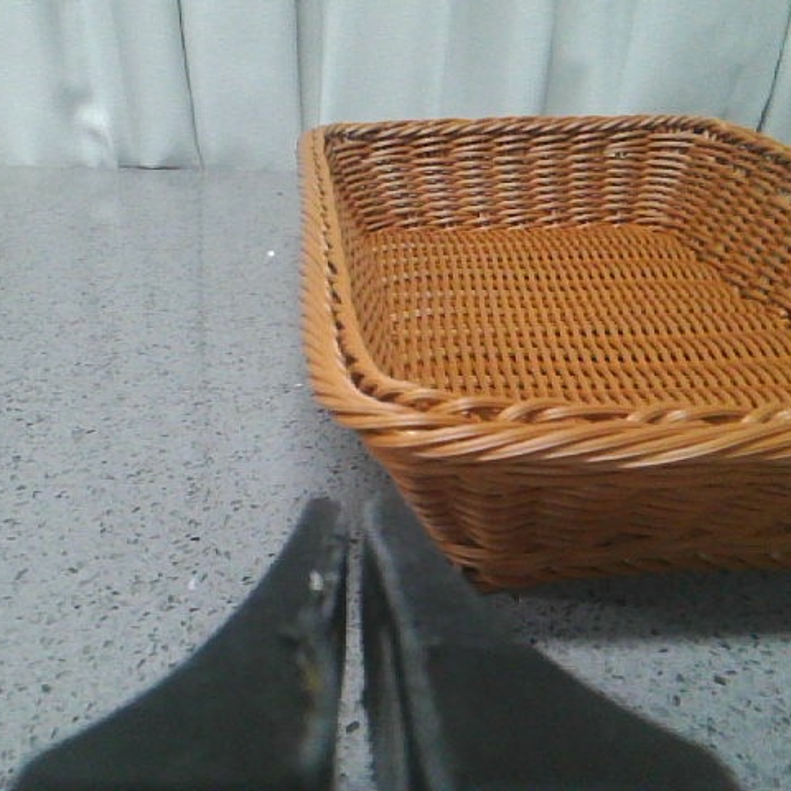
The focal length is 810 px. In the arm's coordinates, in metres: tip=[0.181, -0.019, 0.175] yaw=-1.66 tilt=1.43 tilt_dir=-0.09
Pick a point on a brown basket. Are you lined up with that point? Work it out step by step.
Brown basket: pixel (594, 330)
Going straight down, the gripper lands: below the image
Offset right in the image ≈ 0.108 m
Offset up in the image ≈ 0.221 m
Image right, in the arm's axes = (cos(yaw), sin(yaw)) = (cos(-1.66), sin(-1.66)) = (-0.089, -0.996)
Image up, in the arm's axes = (-sin(yaw), cos(yaw)) = (0.996, -0.089)
Move = offset right × image right + offset up × image up = 0.108 × (-0.089, -0.996) + 0.221 × (0.996, -0.089) = (0.211, -0.127) m
Goal = tip + move = (0.181, -0.019) + (0.211, -0.127) = (0.392, -0.146) m
Distance to move = √(0.211² + (-0.127)²) = 0.246 m
Lined up (within 0.02 m)? 0.246 ≥ 0.02, so no
